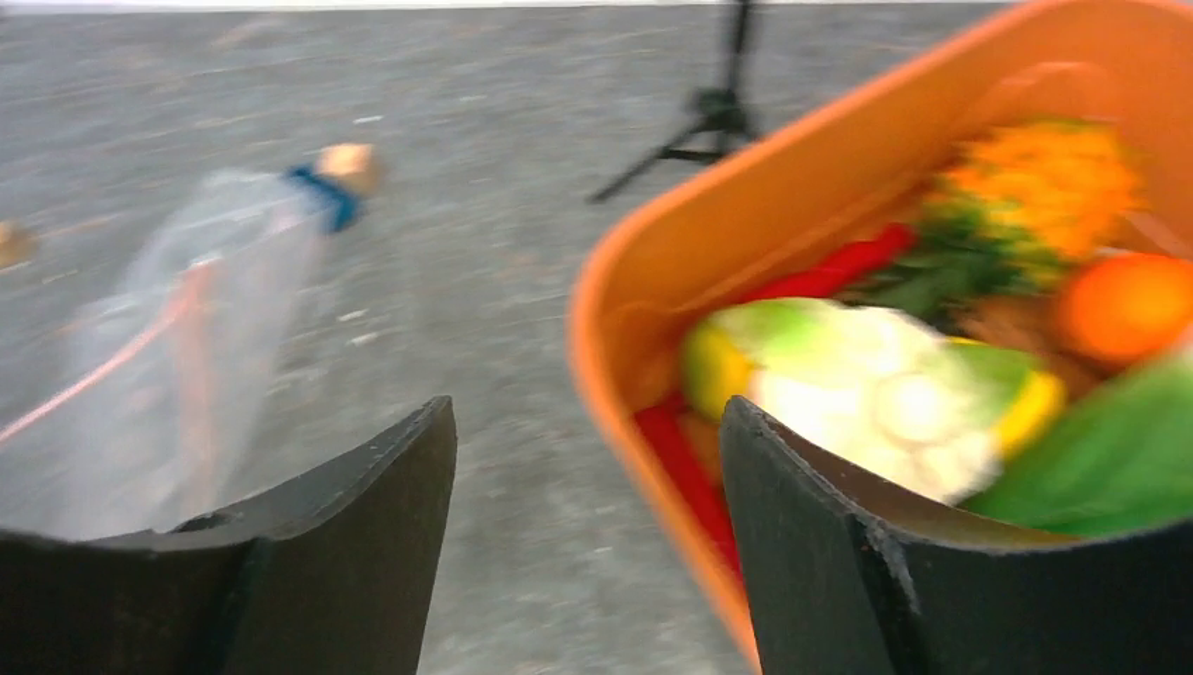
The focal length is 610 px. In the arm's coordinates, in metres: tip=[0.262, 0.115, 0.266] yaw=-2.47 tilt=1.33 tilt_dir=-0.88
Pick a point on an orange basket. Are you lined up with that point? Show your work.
Orange basket: pixel (1086, 59)
Spot straight below the gripper: (624, 543)
Offset right in the image ≈ 0.276 m
Offset up in the image ≈ 0.247 m
Image right, in the arm's axes = (cos(yaw), sin(yaw)) = (cos(-2.47), sin(-2.47)) = (-0.783, -0.622)
Image up, in the arm's axes = (-sin(yaw), cos(yaw)) = (0.622, -0.783)
Move = offset right × image right + offset up × image up = 0.276 × (-0.783, -0.622) + 0.247 × (0.622, -0.783) = (-0.062, -0.365) m
Goal = tip + move = (0.262, 0.115) + (-0.062, -0.365) = (0.200, -0.250) m
Distance to move = √((-0.062)² + (-0.365)²) = 0.370 m
Lined up (within 0.02 m)? 0.370 ≥ 0.02, so no
